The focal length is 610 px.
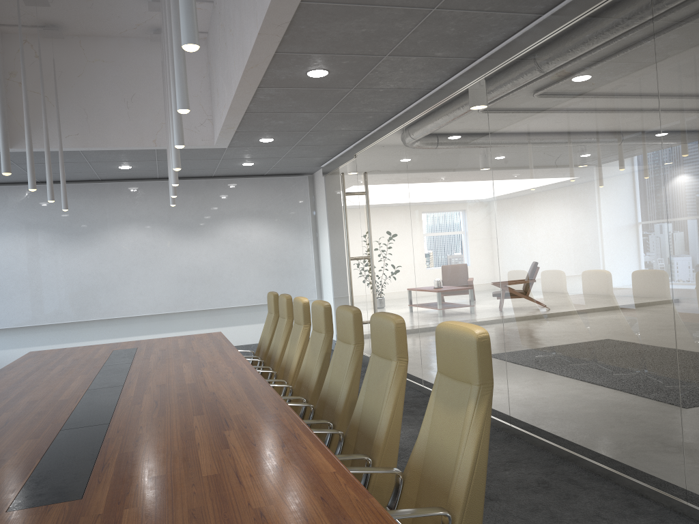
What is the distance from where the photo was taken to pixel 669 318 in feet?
12.3

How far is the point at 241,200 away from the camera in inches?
461

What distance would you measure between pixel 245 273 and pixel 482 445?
9.48 metres

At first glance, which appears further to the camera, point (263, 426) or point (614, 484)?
point (614, 484)

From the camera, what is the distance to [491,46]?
5.28 m

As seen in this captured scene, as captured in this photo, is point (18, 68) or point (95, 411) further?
point (18, 68)

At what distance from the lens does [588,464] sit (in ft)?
15.1

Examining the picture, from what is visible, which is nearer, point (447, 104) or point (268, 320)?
point (447, 104)

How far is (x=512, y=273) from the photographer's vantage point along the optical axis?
213 inches

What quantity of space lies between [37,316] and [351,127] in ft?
21.8

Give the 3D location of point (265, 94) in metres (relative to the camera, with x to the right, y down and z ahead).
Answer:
(-0.87, -1.74, 6.27)

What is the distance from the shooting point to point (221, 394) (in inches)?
160

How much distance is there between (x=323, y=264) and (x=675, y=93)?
28.8 ft

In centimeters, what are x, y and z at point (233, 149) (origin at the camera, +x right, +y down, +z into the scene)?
(-173, -169, 906)

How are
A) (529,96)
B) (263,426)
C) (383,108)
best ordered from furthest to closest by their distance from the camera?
(383,108), (529,96), (263,426)

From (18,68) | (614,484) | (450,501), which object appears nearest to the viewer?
(450,501)

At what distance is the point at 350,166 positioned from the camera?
32.0ft

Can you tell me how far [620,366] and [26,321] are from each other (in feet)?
32.4

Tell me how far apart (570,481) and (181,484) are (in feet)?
10.2

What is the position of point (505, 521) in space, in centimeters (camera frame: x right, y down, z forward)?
(99, 165, 385)

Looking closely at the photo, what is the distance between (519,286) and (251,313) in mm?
7480

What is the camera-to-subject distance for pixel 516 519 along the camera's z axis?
387 cm

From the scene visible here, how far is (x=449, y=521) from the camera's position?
250 cm
